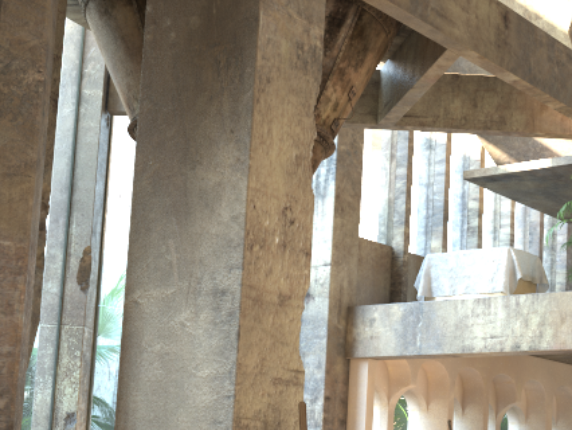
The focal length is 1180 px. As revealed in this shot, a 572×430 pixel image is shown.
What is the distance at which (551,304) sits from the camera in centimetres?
1401

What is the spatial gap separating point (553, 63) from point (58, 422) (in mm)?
6538

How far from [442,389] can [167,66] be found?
33.7 ft

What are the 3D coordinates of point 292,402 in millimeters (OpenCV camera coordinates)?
(37, 1196, 7503)

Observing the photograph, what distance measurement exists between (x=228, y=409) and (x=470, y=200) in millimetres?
12215

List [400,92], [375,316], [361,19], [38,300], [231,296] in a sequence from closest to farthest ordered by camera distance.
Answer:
[231,296] < [38,300] < [361,19] < [400,92] < [375,316]

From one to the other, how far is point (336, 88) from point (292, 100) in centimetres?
348

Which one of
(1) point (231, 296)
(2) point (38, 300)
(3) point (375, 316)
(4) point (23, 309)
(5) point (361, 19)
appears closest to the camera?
(1) point (231, 296)

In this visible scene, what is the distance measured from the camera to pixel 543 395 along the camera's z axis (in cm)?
1934

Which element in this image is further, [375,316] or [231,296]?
[375,316]

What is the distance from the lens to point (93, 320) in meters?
13.6

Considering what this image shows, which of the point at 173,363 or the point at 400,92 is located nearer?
the point at 173,363

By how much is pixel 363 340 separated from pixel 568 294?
10.4 feet

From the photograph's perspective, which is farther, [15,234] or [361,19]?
[361,19]

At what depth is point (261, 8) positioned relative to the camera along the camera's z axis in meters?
7.69

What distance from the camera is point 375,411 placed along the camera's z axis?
52.8 m

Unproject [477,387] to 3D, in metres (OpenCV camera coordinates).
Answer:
(2.96, 2.67, 18.02)

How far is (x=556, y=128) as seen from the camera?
13.4 metres

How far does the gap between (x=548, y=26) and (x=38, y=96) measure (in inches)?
385

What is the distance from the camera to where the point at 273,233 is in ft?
24.8

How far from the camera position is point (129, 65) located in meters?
11.2

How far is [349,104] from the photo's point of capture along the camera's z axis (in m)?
11.6

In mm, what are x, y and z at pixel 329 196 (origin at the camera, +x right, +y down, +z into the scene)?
(606, -239, 16284)
